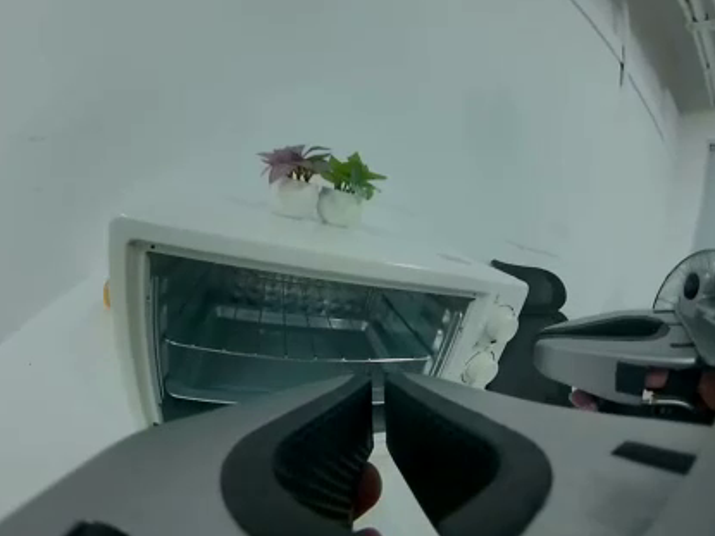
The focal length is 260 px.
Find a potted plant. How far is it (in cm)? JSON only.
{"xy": [293, 166], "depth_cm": 26.5}
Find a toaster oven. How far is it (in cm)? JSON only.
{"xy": [235, 302], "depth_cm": 43.0}
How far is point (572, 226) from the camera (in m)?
0.946
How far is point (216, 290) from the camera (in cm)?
40.9
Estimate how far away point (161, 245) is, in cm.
15.7
